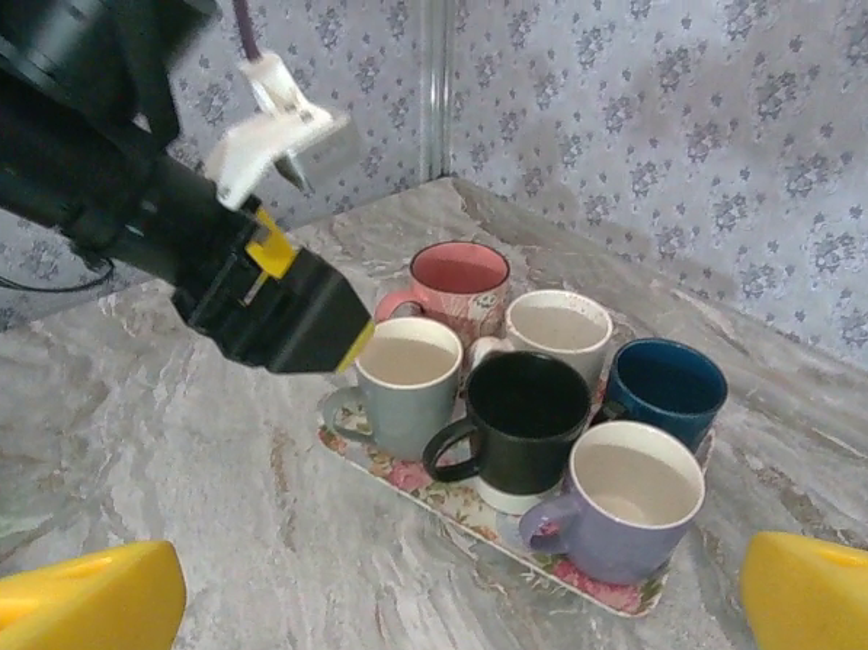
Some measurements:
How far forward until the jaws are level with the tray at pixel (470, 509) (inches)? 10.9 inches.
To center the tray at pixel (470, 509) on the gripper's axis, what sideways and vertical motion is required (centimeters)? Right by 1.0 centimeters, then down by 22.9 centimeters.
